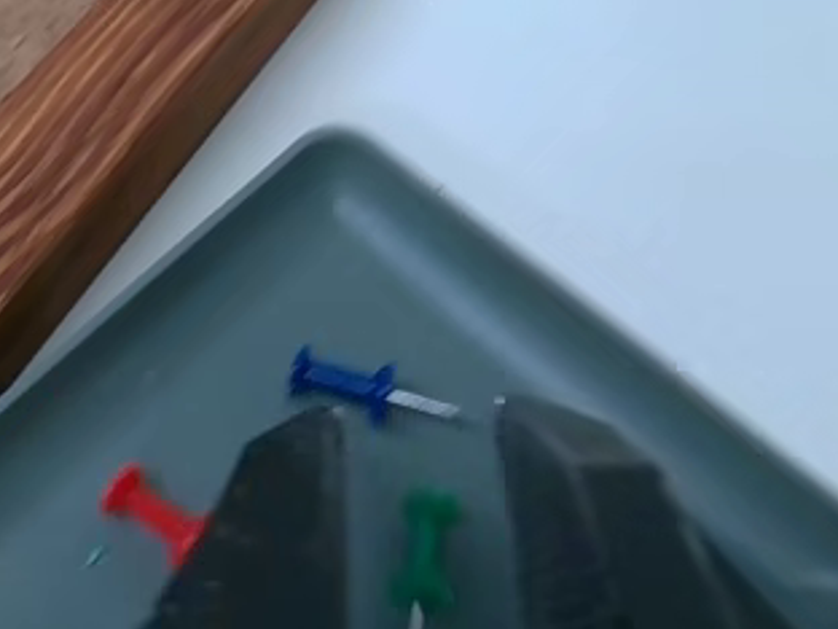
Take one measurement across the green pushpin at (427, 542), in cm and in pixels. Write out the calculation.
Actual size: about 1.4 cm
Edges: (420, 605), (434, 491)
Apparent size = sqrt((434 - 420)^2 + (605 - 491)^2) = 115 px
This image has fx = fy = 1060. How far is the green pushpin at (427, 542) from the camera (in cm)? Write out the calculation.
Depth = focal length * actual size / apparent size = 1060 * 1.4 / 115 = 12.9 cm
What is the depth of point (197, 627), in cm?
6.9
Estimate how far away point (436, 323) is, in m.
0.136
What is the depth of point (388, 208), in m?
0.142
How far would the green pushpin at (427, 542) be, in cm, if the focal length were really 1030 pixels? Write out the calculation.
Depth = focal length * actual size / apparent size = 1030 * 1.4 / 115 = 12.5 cm
